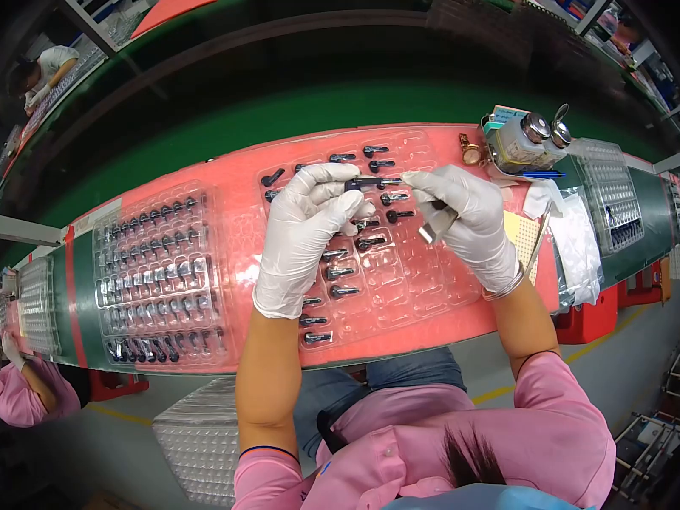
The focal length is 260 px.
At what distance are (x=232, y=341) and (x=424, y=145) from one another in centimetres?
37.6

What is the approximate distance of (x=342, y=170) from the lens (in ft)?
0.76

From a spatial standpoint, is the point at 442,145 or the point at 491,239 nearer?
the point at 491,239

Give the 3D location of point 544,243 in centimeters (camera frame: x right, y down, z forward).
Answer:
(34.2, -2.4, 34.1)

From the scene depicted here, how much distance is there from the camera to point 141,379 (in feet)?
3.38

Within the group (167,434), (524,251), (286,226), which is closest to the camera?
(286,226)

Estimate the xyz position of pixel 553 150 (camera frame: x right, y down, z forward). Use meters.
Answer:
(0.301, -0.152, 0.257)

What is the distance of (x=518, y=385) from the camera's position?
260 millimetres

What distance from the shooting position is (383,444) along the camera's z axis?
9.41 inches

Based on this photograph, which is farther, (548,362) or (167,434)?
(167,434)

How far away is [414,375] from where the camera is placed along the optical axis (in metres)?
0.49

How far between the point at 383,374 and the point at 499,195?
0.46 m

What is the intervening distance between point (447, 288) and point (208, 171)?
1.278ft

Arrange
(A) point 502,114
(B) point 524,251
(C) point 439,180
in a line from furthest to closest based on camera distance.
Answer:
(B) point 524,251 > (A) point 502,114 > (C) point 439,180

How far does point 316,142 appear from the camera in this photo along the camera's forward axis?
1.180ft

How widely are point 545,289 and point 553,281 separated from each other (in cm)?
2.6

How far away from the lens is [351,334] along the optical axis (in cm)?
33.1

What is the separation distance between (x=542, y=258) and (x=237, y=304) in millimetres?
481

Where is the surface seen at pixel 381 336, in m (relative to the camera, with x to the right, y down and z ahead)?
(0.055, 0.107, 0.332)

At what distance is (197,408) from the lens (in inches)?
18.93

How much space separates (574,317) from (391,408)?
0.81m

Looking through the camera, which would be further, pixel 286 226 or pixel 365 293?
pixel 365 293

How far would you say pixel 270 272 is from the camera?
23.2 centimetres
